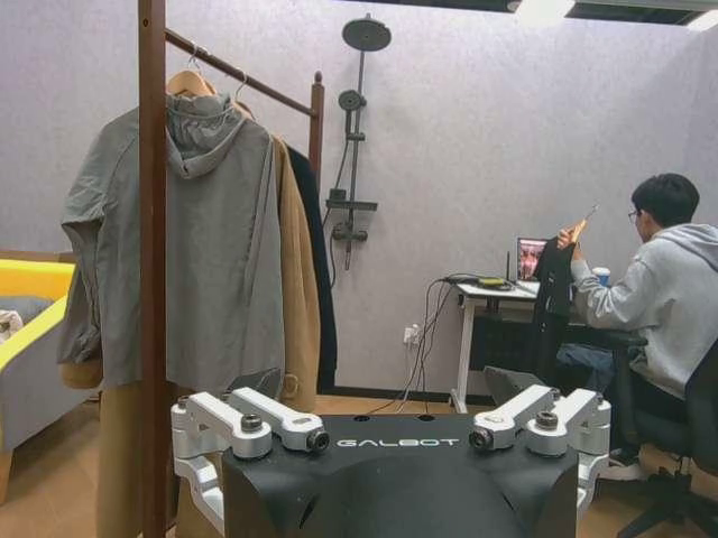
distance point (367, 48) and the tan coat at (294, 291)
Answer in meters. No need to be exact. Answer in JSON.
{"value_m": 1.6}

Depth of the tan coat at (294, 291) from the viewer in meters? No need to be exact. Answer in JSON.
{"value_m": 1.0}

Distance of point (367, 48) from camera < 3.7 m? Answer in JSON.
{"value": true}

